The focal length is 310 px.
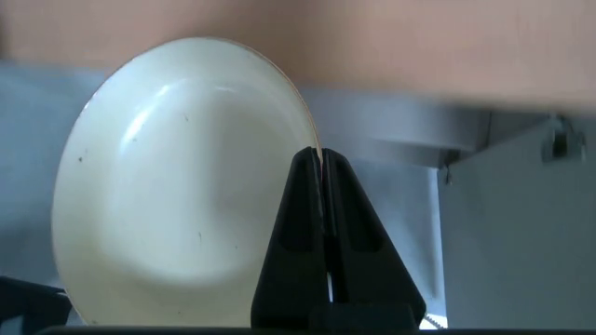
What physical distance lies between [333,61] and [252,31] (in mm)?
61

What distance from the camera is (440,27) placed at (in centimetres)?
17.4

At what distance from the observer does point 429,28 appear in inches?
6.92

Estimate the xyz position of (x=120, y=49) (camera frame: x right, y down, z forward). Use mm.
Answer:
(-133, -88, 224)

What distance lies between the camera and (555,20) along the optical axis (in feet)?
0.529

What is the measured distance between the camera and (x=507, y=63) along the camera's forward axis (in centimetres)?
16.3

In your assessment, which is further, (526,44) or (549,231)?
(549,231)

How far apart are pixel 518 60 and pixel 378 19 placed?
3.13 inches

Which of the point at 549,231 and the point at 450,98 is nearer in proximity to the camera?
the point at 450,98

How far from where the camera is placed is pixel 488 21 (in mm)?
169

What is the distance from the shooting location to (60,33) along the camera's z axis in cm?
24.2

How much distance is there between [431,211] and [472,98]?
26.68 inches

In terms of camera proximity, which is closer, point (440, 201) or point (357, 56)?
point (357, 56)

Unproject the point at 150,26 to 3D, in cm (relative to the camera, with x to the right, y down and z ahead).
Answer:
(-10.9, -10.4, 22.2)

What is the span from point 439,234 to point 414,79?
2.329 ft

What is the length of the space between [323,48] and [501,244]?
350 millimetres

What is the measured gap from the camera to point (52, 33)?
24.4 cm

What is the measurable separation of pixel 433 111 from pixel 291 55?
1.257ft

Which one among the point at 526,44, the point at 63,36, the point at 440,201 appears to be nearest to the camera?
the point at 526,44

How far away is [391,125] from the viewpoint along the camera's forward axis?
1.683 feet

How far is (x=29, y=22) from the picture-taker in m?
0.252

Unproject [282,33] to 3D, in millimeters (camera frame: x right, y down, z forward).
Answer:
(-10, -87, 196)

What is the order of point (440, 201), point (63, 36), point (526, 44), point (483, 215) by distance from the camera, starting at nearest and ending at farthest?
point (526, 44) → point (63, 36) → point (483, 215) → point (440, 201)
